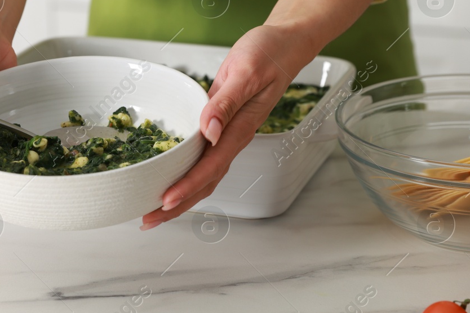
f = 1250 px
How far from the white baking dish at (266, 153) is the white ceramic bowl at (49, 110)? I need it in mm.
roughly 179 millimeters
